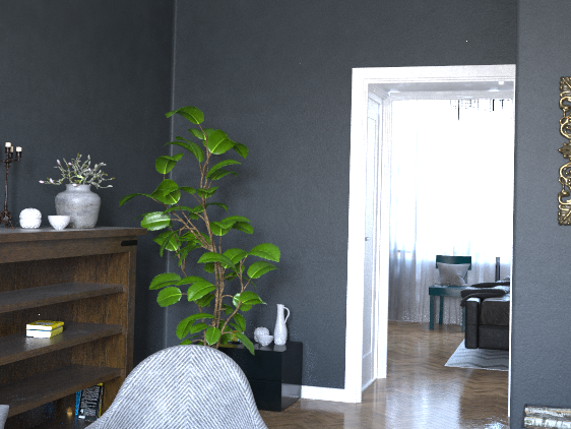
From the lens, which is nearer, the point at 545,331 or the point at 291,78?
the point at 545,331

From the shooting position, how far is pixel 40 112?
4924 mm

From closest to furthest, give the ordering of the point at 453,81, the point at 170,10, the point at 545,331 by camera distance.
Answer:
the point at 545,331, the point at 453,81, the point at 170,10

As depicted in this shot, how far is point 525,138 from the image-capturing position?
4771 mm

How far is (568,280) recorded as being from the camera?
4.71 m

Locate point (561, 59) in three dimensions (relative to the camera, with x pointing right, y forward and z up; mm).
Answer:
(1446, 4717, 813)

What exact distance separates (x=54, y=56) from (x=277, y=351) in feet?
7.55

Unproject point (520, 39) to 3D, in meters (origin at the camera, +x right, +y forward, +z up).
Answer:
(1.25, 4.77, 0.93)

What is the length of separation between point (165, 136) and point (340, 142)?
4.23ft

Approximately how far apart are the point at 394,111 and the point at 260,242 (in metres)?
4.81

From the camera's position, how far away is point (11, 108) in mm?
4668

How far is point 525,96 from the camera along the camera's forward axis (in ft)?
15.6

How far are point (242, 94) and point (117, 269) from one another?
6.06 feet

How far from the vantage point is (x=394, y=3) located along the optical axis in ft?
20.1

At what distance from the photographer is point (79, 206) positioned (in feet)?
15.6

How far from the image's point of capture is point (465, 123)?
34.3 ft

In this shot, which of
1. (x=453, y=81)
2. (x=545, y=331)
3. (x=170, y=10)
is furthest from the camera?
(x=170, y=10)

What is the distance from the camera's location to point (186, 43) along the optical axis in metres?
6.56

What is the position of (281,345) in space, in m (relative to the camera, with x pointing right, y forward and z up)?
(-0.02, 6.06, -0.87)

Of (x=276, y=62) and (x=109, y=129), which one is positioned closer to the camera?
(x=109, y=129)

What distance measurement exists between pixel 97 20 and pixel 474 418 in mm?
3448

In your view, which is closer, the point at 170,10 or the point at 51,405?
the point at 51,405

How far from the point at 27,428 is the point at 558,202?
3.05m
